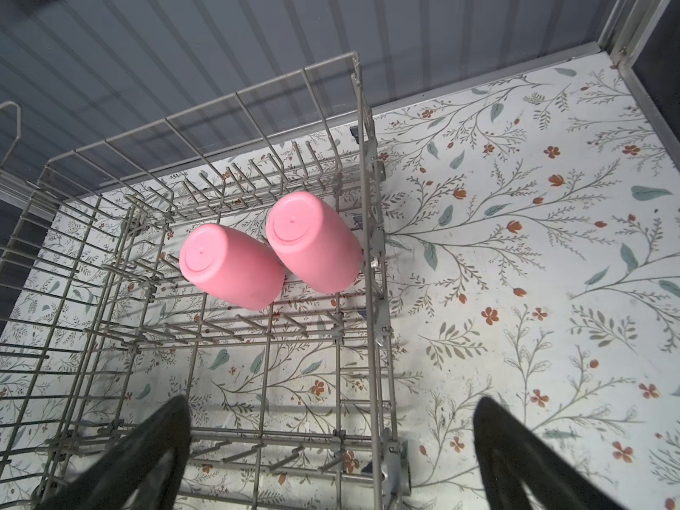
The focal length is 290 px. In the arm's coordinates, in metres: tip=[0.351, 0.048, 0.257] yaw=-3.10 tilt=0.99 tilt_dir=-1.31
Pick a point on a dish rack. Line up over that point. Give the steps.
Dish rack: at (322, 438)
Going straight down, the gripper lands at: (377, 410)
Error right in the image: about -0.090 m
Error up in the image: about -0.024 m
Image right, in the arm's axes = (cos(yaw), sin(yaw)) = (cos(-3.10), sin(-3.10)) = (-0.999, -0.042)
Image up, in the arm's axes = (-sin(yaw), cos(yaw)) = (0.042, -0.999)
Move = error right * image right + error up * image up = -0.090 * (-0.999, -0.042) + (-0.024) * (0.042, -0.999) = (0.089, 0.028) m
Goal = tip + move = (0.351, 0.048) + (0.089, 0.028) = (0.440, 0.076) m
Distance to move = sqrt(0.089^2 + 0.028^2) = 0.093 m
Already lined up (within 0.02 m)? 0.093 >= 0.02, so no
